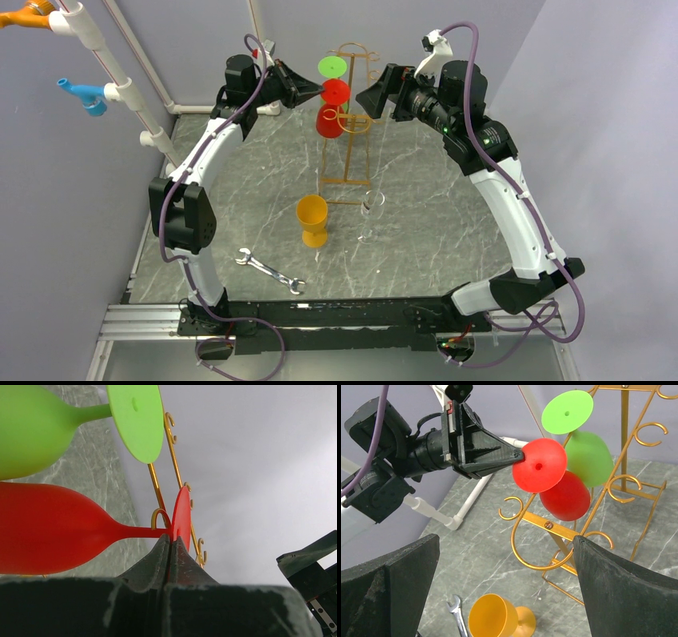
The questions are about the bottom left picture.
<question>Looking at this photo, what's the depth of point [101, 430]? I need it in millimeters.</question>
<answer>The camera is 708 millimeters from point [101, 430].</answer>
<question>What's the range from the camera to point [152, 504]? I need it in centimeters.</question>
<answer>It's roughly 83.5 centimeters from the lens.</answer>
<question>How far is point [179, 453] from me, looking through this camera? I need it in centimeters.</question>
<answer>Around 75.1 centimeters.</answer>
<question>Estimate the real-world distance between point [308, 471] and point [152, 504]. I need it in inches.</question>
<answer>About 20.6 inches, straight-line.</answer>
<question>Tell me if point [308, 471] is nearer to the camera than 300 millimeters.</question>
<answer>No</answer>
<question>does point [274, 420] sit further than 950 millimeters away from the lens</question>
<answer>No</answer>
